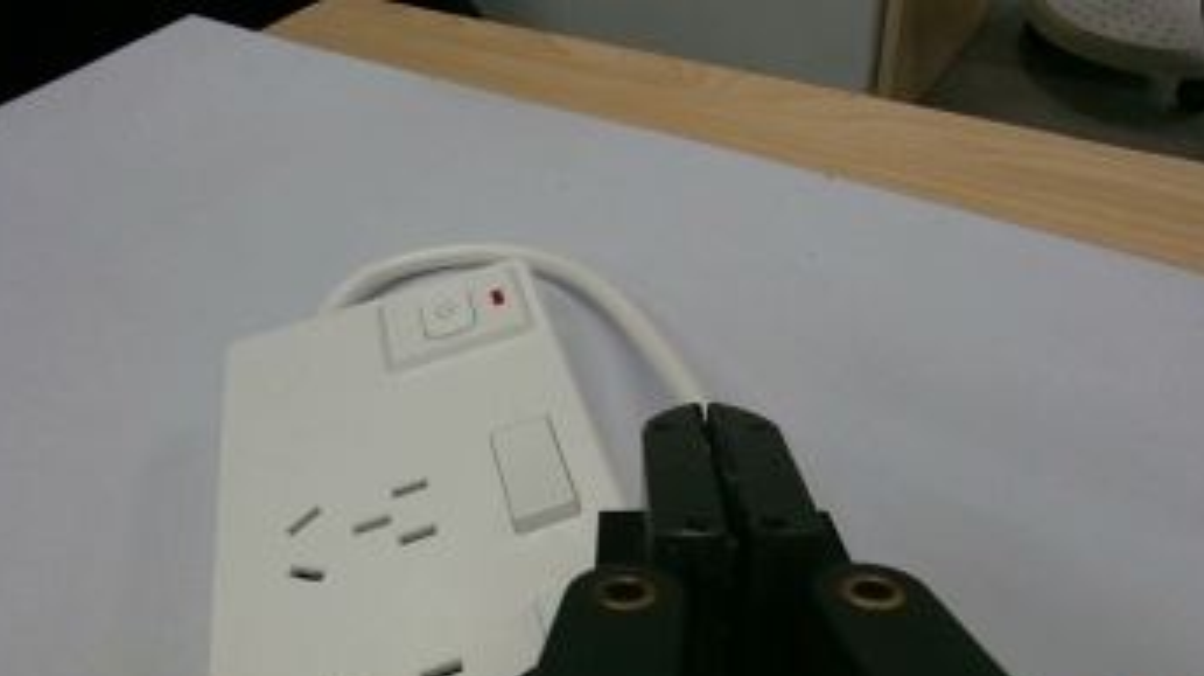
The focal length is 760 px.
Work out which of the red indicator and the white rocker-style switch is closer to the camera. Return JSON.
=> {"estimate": "white rocker-style switch"}
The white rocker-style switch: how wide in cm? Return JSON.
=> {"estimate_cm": 1.3}
